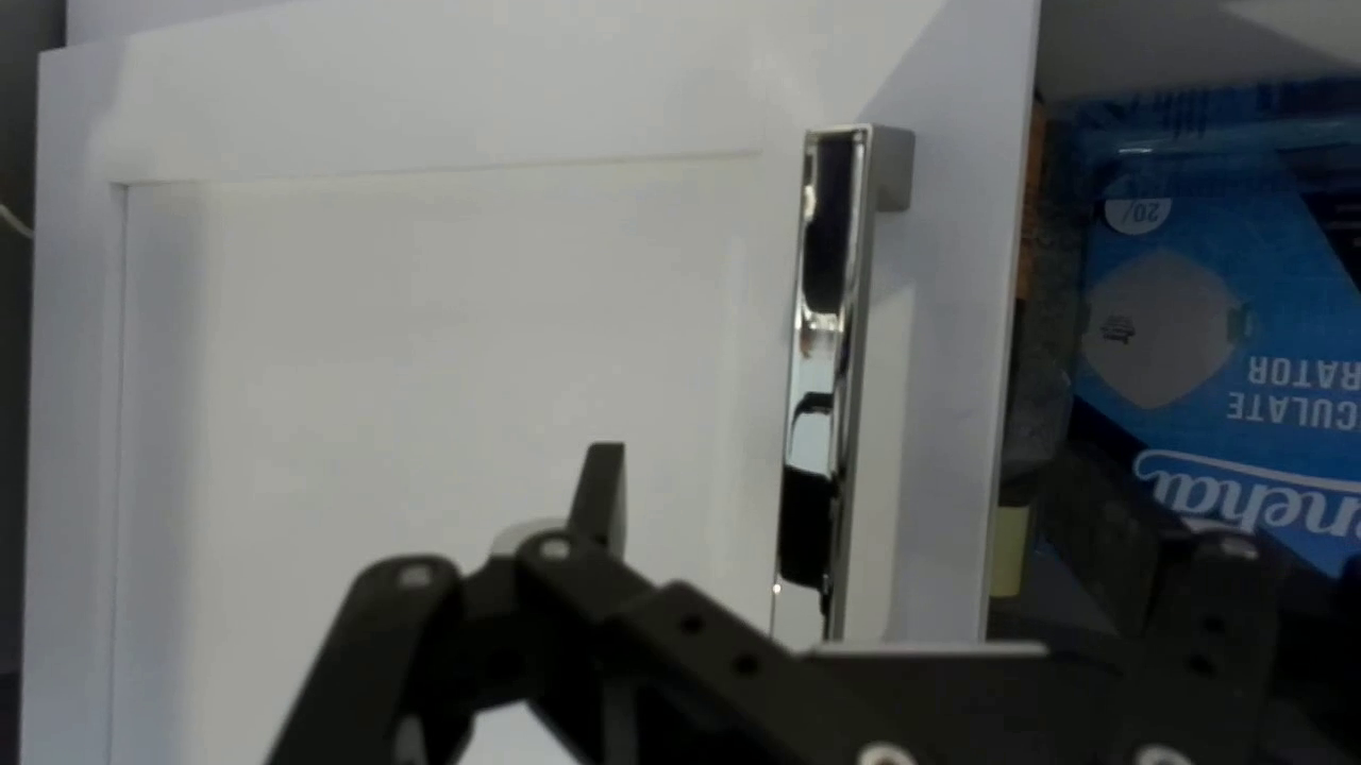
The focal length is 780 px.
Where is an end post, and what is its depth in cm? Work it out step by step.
Pixel: (895, 171)
Edge pixels: (892, 126), (892, 211)
Span in the image = 211 - 126 = 85 px
Physical span ≈ 1.7 cm
Depth = focal length · physical span / span in the image = 780 · 1.7 / 85 = 15.6 cm
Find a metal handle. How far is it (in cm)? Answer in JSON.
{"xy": [819, 371], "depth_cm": 14.9}
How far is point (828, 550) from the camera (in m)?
0.15
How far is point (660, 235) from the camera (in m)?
0.20
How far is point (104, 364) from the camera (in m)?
0.32
